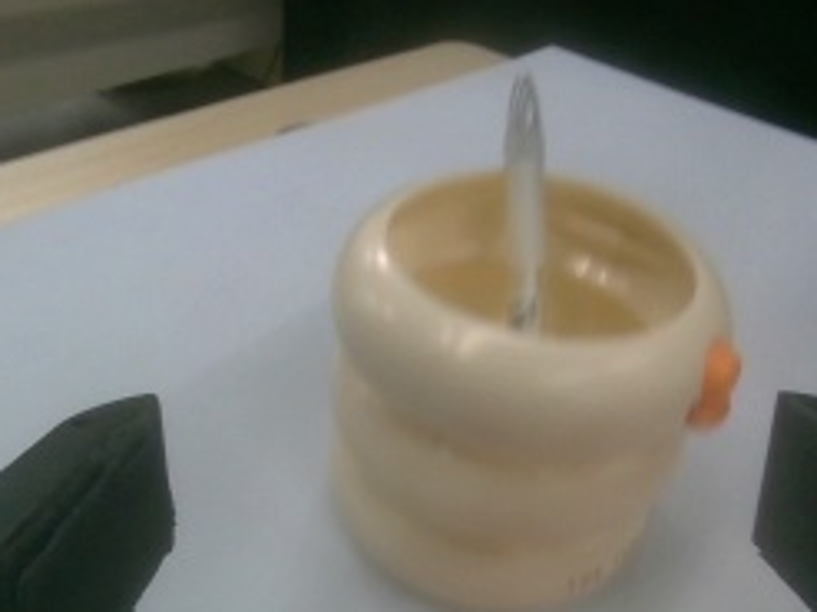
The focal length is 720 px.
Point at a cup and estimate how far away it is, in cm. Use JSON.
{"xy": [514, 428], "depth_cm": 15.5}
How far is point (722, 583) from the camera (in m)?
0.224
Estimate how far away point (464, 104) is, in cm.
49.5
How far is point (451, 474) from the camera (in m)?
0.173
